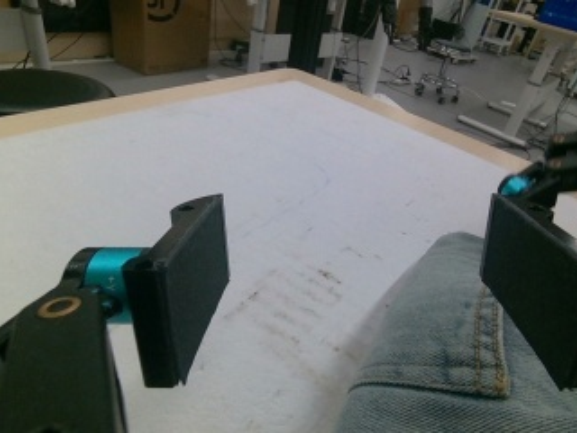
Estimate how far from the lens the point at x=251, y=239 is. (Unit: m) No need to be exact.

That's 0.26 m.

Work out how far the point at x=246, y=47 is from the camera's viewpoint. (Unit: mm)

The depth is 3027 mm.

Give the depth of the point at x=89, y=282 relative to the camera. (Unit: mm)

It's about 78 mm away.

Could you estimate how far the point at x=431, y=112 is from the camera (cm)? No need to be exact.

Maybe 270 cm.

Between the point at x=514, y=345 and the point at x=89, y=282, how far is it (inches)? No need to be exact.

~5 in

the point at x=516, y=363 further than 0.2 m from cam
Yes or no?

No.

